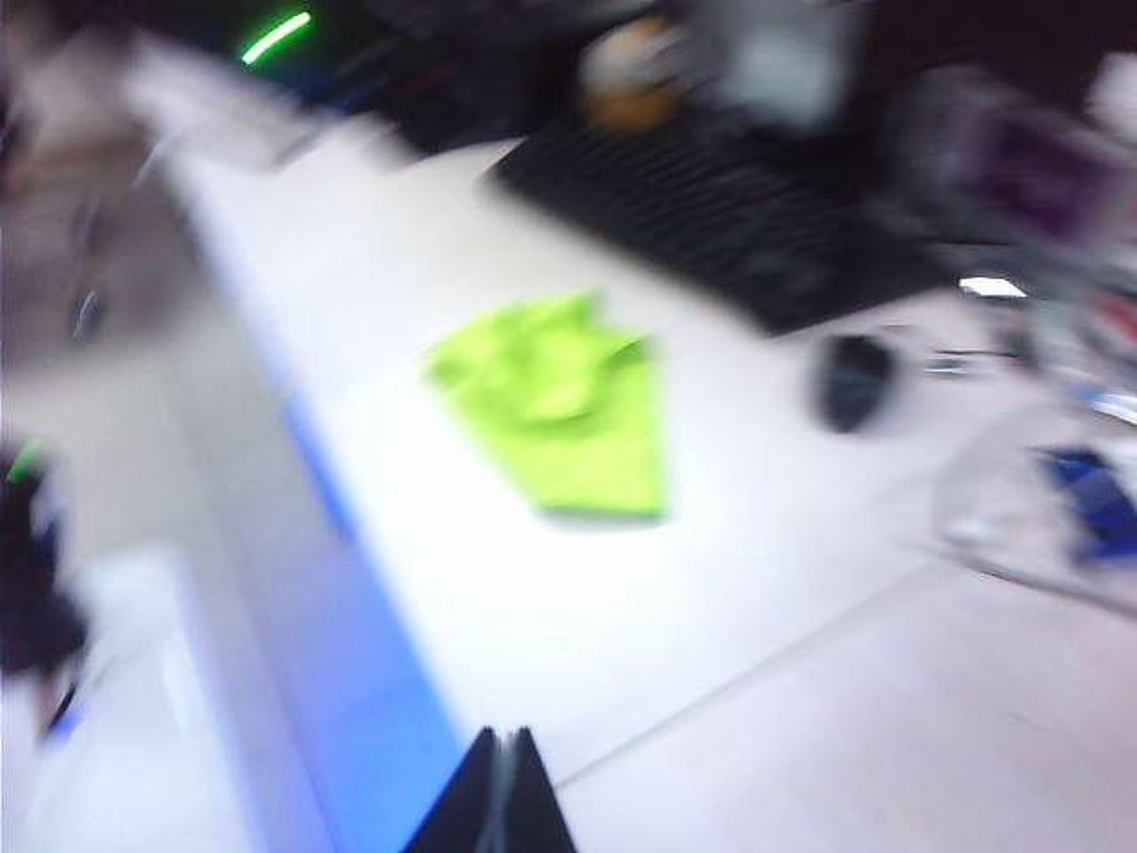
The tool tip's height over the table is 14.4 inches.
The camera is 18.1 inches above the table.
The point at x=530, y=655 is 0.0 inches above the table.
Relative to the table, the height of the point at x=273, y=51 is 13.1 inches.
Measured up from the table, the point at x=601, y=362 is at 1.0 inches.
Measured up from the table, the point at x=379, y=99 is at 12.1 inches.
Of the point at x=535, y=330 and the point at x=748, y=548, the point at x=748, y=548 is lower.
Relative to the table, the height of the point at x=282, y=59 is 12.9 inches.
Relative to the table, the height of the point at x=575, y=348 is 1.1 inches.
